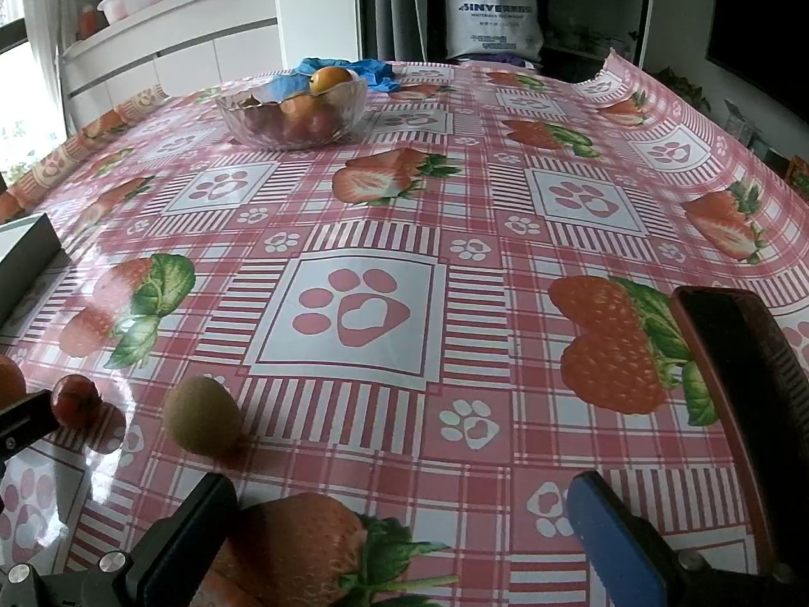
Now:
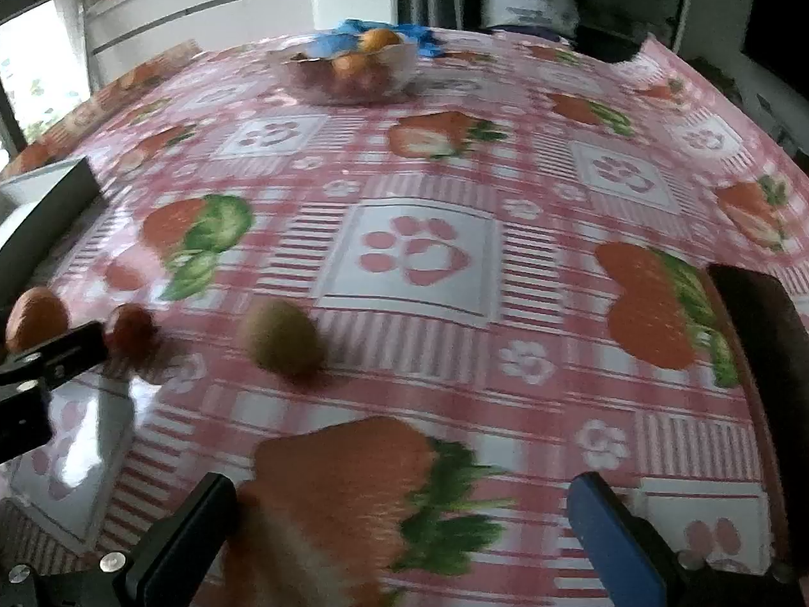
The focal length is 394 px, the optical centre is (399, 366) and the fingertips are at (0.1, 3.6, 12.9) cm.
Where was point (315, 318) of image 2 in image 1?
[246, 387]
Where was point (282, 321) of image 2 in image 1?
[202, 399]
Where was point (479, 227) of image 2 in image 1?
[422, 275]
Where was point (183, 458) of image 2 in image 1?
[125, 532]
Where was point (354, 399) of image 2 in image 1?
[283, 475]
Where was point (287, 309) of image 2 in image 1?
[209, 386]
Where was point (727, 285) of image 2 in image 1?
[700, 309]
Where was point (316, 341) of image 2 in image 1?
[245, 413]
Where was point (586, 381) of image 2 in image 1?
[538, 439]
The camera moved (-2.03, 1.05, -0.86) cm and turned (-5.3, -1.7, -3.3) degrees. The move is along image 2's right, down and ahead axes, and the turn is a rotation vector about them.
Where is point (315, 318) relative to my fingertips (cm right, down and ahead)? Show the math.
In image 1: (246, 387)
Lens distortion: too large to triangulate
Depth ~ 15.2 cm
Right of the camera = (x - centre x) * depth / focal length = (315 - 399) * 15.2 / 394 = -3.2 cm
Down from the camera = (y - centre y) * depth / focal length = (318 - 366) * 15.2 / 394 = -1.9 cm
Offset = (right, down, depth) - fingertips = (-3.2, -1.9, 15.2) - (0.1, 3.6, 12.9) = (-3.3, -5.5, 2.3) cm
Between the fingers? no
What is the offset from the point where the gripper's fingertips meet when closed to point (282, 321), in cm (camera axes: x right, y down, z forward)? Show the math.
In image 1: (202, 399)
Lens distortion: too large to triangulate
Depth ~ 12.3 cm
Right of the camera = (x - centre x) * depth / focal length = (282 - 399) * 12.3 / 394 = -3.7 cm
Down from the camera = (y - centre y) * depth / focal length = (321 - 366) * 12.3 / 394 = -1.4 cm
Offset = (right, down, depth) - fingertips = (-3.7, -1.4, 12.3) - (0.1, 3.6, 12.9) = (-3.8, -5.0, -0.6) cm
Between the fingers? no
